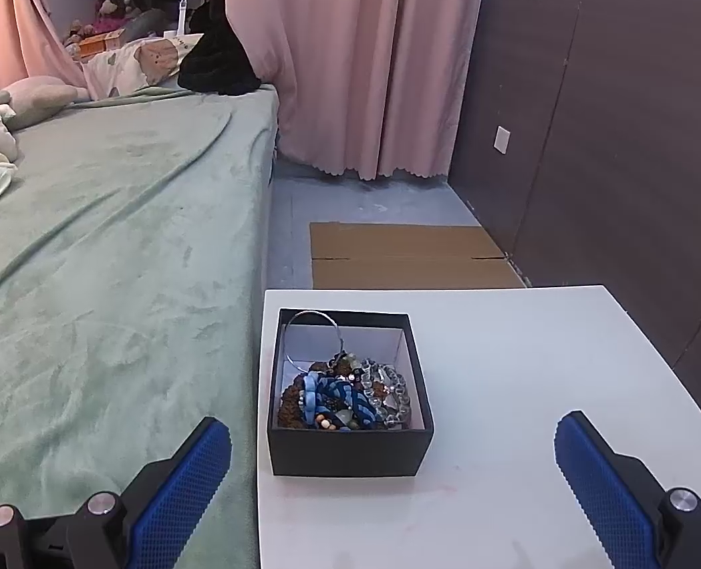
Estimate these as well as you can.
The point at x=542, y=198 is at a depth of 1168 millimeters.
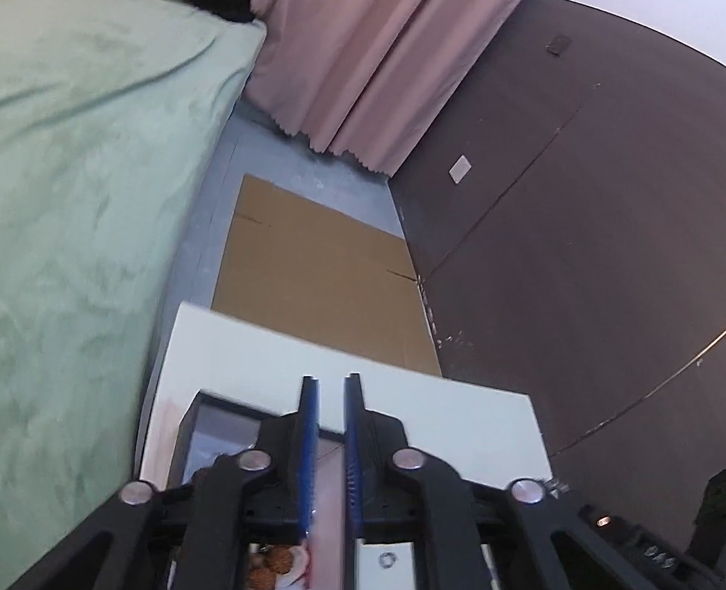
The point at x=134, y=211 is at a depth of 326 millimeters.
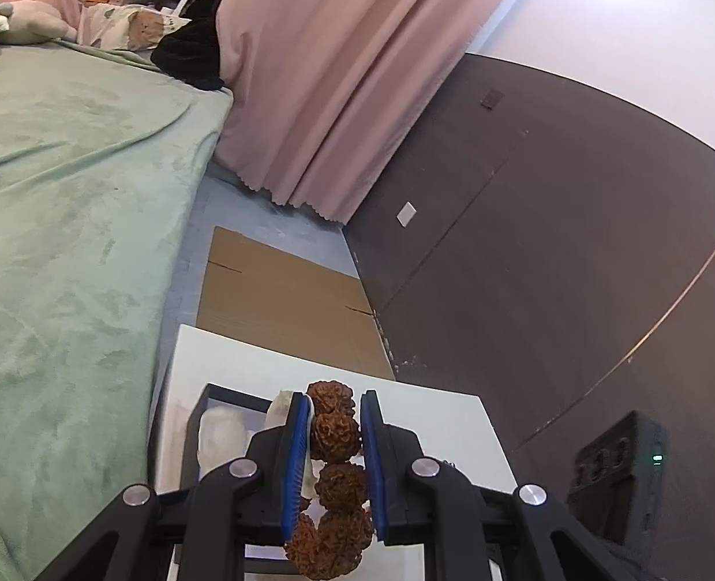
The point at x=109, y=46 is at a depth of 943 millimeters.
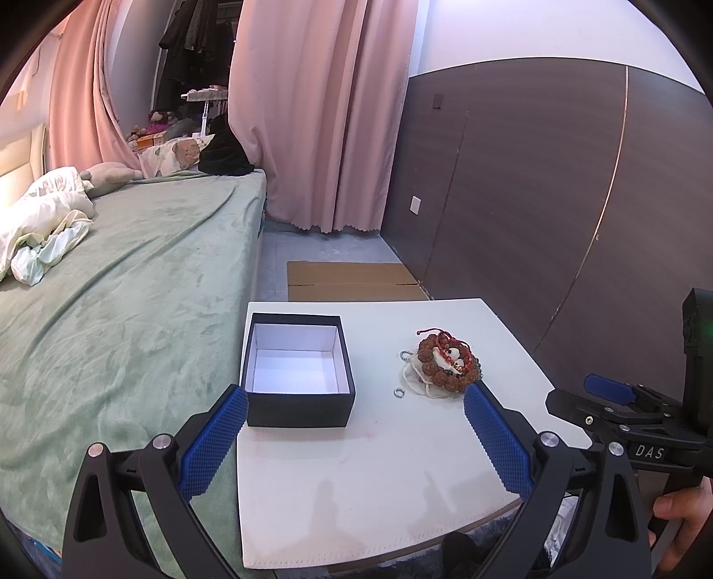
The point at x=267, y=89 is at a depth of 1111 millimeters.
